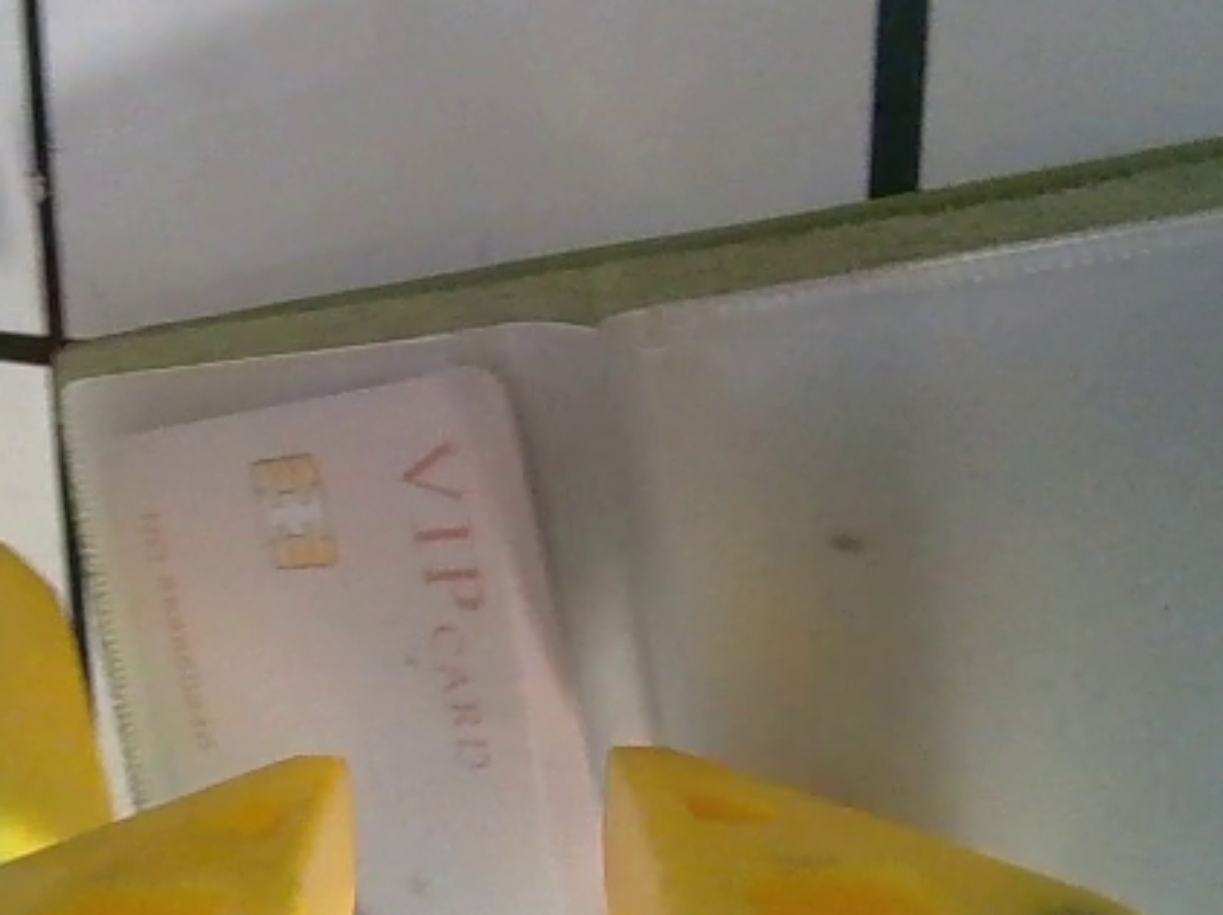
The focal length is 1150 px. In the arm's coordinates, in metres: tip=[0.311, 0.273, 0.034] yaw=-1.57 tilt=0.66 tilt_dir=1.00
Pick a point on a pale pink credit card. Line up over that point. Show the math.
Pale pink credit card: pixel (396, 556)
Going straight down, the gripper lands at: (588, 724)
Error right in the picture ≈ -0.021 m
Error up in the picture ≈ 0.014 m
Picture right, in the arm's axes = (cos(yaw), sin(yaw)) = (cos(-1.57), sin(-1.57)) = (0.001, -1.000)
Picture up, in the arm's axes = (-sin(yaw), cos(yaw)) = (1.000, 0.001)
Move = error right × picture right + error up × picture up = -0.021 × (0.001, -1.000) + 0.014 × (1.000, 0.001) = (0.014, 0.021) m
New position = tip + move = (0.311, 0.273) + (0.014, 0.021) = (0.325, 0.294) m
Distance to move = √(0.014² + 0.021²) = 0.025 m
Already lined up (within 0.02 m)? 0.025 ≥ 0.02, so no
